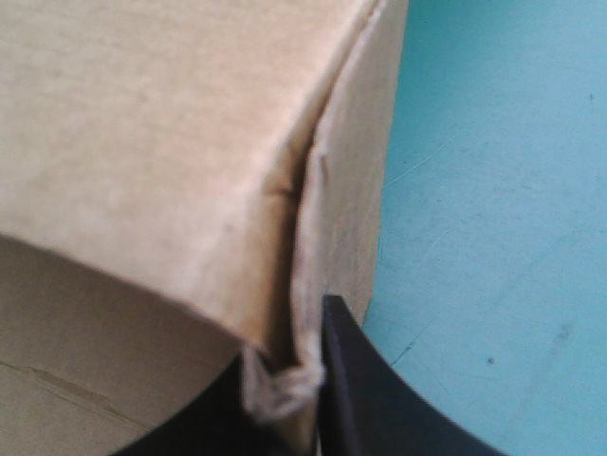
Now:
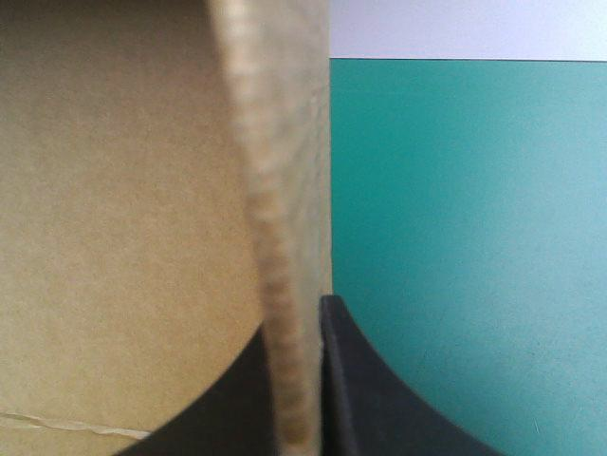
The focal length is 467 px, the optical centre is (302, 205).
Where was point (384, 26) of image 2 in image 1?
out of view
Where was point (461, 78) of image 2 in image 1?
out of view
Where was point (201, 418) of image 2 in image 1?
on the gripper
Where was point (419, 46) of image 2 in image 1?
out of view
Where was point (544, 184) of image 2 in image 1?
out of view
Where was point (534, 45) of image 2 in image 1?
out of view
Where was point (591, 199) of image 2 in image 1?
out of view
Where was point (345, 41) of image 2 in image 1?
out of view
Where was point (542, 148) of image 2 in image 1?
out of view
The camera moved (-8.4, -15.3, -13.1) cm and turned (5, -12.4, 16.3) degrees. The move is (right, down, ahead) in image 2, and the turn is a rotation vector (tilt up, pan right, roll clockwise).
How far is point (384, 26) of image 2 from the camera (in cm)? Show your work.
Match in image 1: out of view, so can't triangulate
Estimated depth ~ 61.8 cm
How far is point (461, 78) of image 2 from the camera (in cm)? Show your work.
Match in image 1: out of view, so can't triangulate
Estimated depth ~ 53.0 cm
